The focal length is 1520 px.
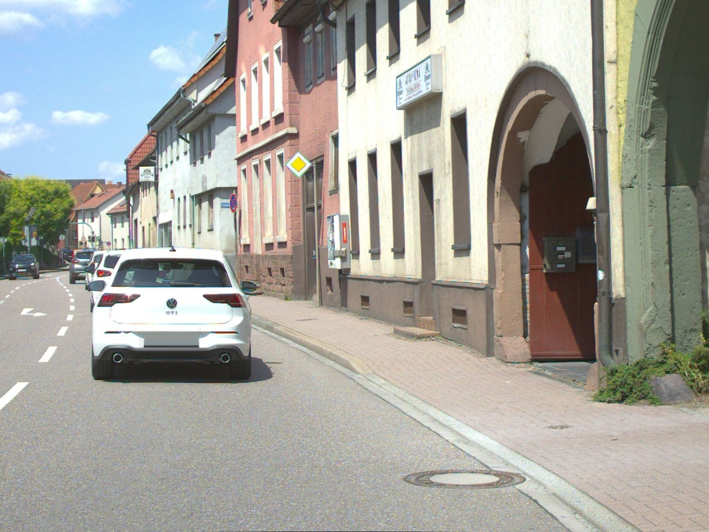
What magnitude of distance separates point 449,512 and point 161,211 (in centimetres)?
7001

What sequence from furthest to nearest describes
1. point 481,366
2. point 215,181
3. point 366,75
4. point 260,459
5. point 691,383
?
point 215,181 → point 366,75 → point 481,366 → point 691,383 → point 260,459

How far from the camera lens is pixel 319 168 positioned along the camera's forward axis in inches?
1268

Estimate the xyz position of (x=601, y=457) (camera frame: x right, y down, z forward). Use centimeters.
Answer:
(168, 129, 1037)

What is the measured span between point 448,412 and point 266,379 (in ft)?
11.9

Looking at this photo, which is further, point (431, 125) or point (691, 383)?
point (431, 125)

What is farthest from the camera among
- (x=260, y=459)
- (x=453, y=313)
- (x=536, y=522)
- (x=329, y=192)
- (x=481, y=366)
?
(x=329, y=192)

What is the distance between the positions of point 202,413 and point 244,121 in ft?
124

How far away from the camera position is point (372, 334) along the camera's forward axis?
22.6 meters

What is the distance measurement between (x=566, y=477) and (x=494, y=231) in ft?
29.2

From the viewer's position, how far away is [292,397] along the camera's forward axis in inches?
582

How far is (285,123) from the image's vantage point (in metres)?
39.2

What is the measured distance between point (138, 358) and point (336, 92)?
18.1 m

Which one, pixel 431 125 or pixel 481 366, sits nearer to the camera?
pixel 481 366

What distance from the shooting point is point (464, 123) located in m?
20.0

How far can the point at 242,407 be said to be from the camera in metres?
13.8

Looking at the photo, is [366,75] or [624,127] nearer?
[624,127]

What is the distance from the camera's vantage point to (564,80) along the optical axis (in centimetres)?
1556

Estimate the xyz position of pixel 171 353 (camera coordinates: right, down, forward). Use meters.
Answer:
(-1.89, 0.90, 15.73)

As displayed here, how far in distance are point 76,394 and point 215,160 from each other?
130 ft

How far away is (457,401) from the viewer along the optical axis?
46.6ft

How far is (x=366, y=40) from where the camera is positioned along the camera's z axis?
2827 cm

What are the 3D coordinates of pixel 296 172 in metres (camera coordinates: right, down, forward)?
(-1.49, -2.37, 38.62)
